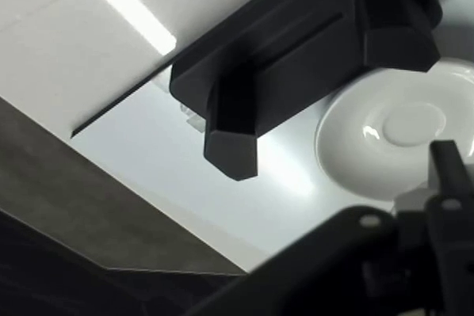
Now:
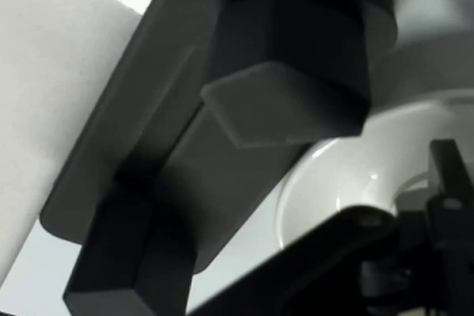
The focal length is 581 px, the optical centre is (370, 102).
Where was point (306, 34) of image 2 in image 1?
[413, 12]
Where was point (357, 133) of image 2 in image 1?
[427, 69]
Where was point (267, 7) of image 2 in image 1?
out of view
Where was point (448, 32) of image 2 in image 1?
[457, 24]
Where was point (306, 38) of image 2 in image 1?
[414, 15]
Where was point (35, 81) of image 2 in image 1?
out of view
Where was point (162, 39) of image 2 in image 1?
out of view
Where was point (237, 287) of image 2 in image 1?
on the gripper
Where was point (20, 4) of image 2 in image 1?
out of view
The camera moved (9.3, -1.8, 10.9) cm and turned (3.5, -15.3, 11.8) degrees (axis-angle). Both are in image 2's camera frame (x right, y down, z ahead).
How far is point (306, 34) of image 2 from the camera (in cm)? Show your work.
Match in image 1: (413, 12)
Lens distortion: small
Corrected for the turn = (413, 12) rotated by (-3.5, 15.3, -11.8) degrees = (557, 21)
Parallax in x = 557 - 306 = 251 px
Pixels from centre = 557 - 370 = 187 px
Depth = (focal length * move right - pixels from centre * move ahead) / parallax = (581 * 9.3 - 187 * 10.9) / 251 = (5403.3 - 2038.3) / 251 = 3365 / 251 = 13.4 cm
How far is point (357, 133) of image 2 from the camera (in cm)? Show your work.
Match in image 1: (427, 69)
Lens distortion: small
Corrected for the turn = (427, 69) rotated by (-3.5, 15.3, -11.8) degrees = (585, 75)
Parallax in x = 585 - 357 = 228 px
Pixels from centre = 585 - 370 = 215 px
Depth = (focal length * move right - pixels from centre * move ahead) / parallax = (581 * 9.3 - 215 * 10.9) / 228 = (5403.3 - 2343.5) / 228 = 3059.8 / 228 = 13.4 cm
